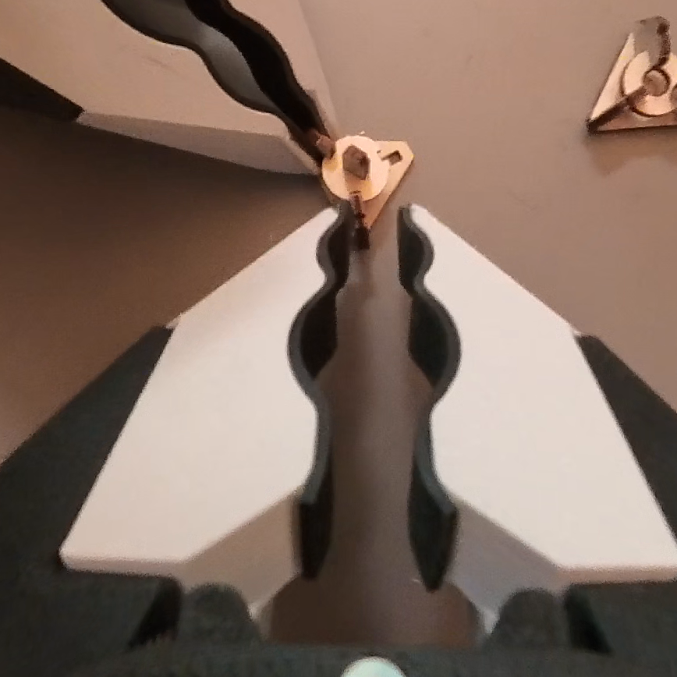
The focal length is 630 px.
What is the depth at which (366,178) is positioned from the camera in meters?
0.16

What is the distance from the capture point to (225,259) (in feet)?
0.58

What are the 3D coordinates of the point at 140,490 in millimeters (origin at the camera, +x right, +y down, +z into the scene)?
(-22, 16, 75)

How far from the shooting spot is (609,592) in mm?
63

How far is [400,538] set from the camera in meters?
0.18

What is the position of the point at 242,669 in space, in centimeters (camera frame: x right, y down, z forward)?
(-0.7, 2.7, 5.6)

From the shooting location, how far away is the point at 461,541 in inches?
2.90

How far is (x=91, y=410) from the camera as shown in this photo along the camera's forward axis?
0.09 meters

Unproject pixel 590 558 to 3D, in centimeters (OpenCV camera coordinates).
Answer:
(2.6, 2.2, 6.6)

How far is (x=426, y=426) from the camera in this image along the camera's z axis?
0.08 metres

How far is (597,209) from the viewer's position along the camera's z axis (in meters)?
0.17

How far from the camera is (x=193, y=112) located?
0.13 metres
